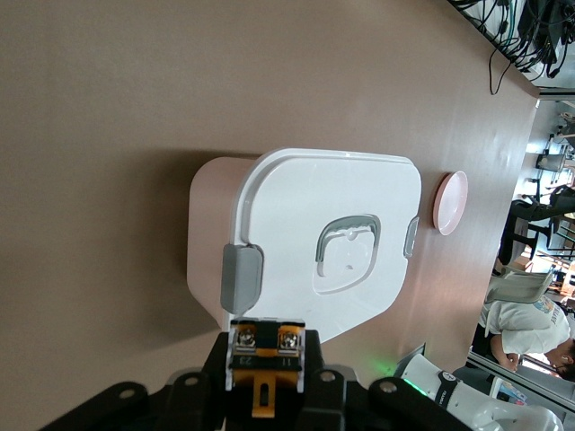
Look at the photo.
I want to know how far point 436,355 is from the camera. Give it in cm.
It's 127 centimetres away.

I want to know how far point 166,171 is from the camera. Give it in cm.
It's 40 centimetres away.

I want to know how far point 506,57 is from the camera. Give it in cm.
It's 104 centimetres away.

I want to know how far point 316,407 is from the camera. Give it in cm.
It's 9 centimetres away.

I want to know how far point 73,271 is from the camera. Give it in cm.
It's 36 centimetres away.

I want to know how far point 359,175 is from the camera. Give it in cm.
It's 39 centimetres away.

